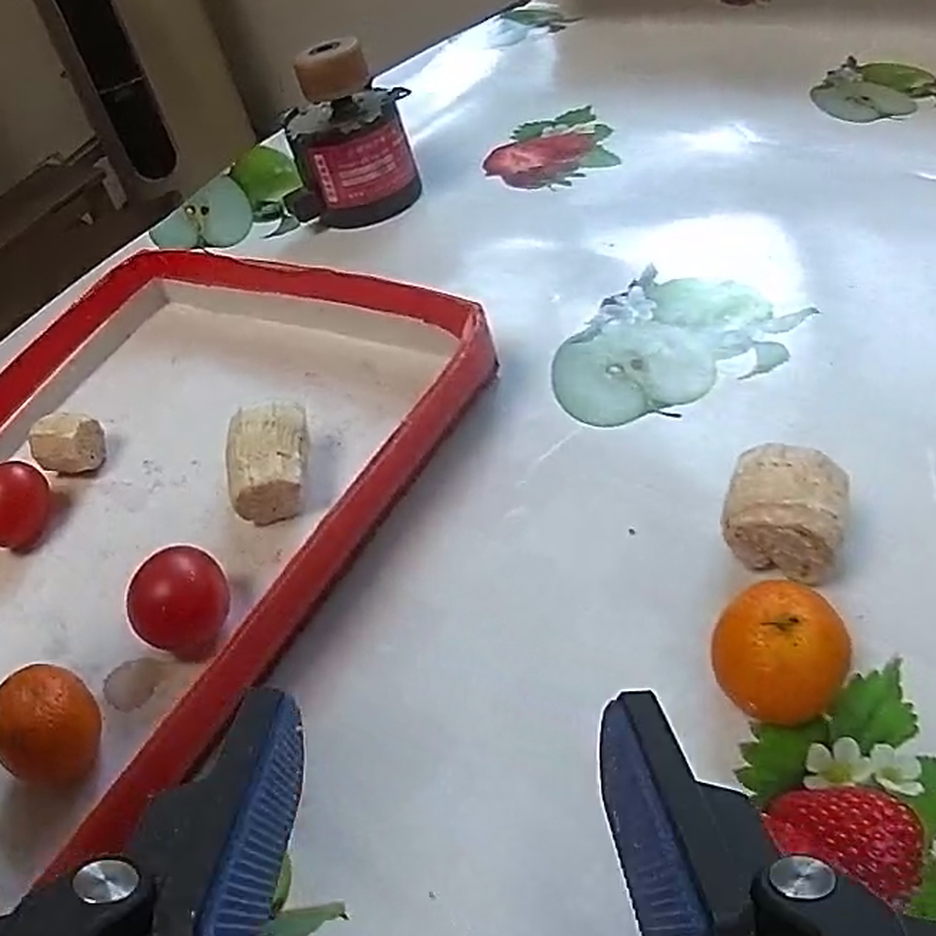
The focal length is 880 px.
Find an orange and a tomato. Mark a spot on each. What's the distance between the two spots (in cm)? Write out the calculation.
Orange: at (776, 647), depth ≈ 19.1 cm
Tomato: at (179, 596), depth ≈ 25.1 cm
Difference in the image plane ≈ 15.5 cm
Depth difference = 25.1 − 19.1 = 6.0 cm
Distance = √(difference in the image plane² + depth difference²) = √(15.5² + 6.0²) = 16.6 cm
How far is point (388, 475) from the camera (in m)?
0.271
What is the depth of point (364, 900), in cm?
20.1
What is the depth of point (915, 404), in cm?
26.1
